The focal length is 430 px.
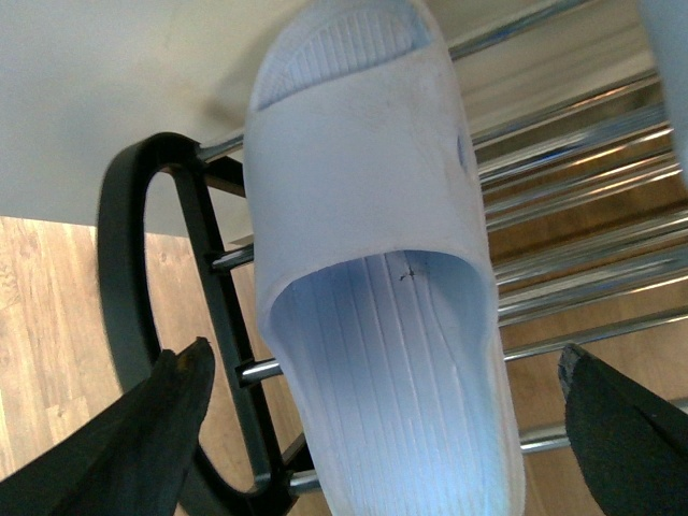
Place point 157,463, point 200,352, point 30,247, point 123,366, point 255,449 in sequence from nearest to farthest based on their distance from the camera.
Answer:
1. point 157,463
2. point 200,352
3. point 123,366
4. point 255,449
5. point 30,247

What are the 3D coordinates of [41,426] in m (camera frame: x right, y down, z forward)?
(-0.587, 0.315, 0.824)

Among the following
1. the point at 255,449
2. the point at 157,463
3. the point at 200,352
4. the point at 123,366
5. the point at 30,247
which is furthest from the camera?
the point at 30,247

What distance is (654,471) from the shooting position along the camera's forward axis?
0.072m

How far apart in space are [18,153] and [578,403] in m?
0.289

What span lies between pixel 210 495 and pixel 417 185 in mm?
132

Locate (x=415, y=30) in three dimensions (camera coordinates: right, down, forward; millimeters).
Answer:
(25, -83, 152)

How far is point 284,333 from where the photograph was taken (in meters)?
0.161

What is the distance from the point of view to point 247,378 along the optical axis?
195mm

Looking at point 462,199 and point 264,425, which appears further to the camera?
point 264,425

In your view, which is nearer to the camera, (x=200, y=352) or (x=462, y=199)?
(x=200, y=352)

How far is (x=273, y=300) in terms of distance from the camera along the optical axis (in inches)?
5.91

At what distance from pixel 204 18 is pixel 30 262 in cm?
87.1

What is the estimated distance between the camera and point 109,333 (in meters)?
0.141

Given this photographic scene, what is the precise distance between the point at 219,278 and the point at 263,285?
0.060 metres

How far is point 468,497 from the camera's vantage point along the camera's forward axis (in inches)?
5.95

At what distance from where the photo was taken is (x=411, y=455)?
0.156 m

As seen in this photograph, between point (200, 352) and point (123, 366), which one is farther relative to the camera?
point (123, 366)

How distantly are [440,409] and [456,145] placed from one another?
9.3 cm

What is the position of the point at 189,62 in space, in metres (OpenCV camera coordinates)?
(-0.074, -0.096, 0.204)

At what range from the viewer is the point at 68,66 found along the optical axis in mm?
185

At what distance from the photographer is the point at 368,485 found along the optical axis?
0.159 meters

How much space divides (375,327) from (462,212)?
5.3 centimetres
